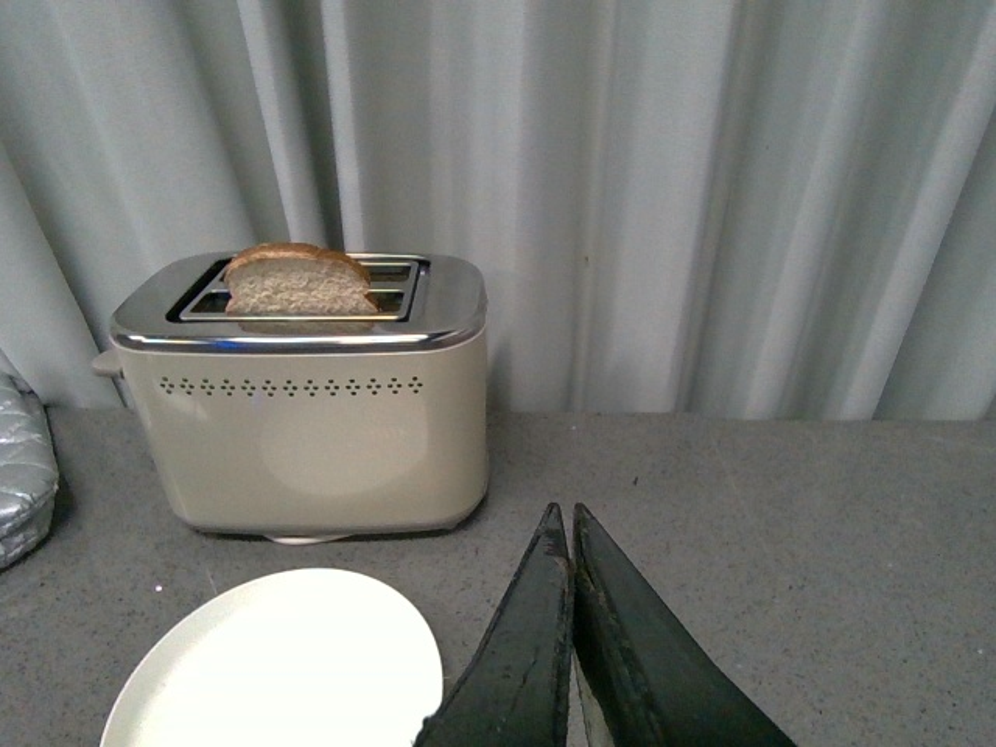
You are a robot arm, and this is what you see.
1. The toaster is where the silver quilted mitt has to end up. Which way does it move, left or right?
right
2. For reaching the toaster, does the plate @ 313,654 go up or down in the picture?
up
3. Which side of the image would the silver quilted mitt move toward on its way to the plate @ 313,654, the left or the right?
right
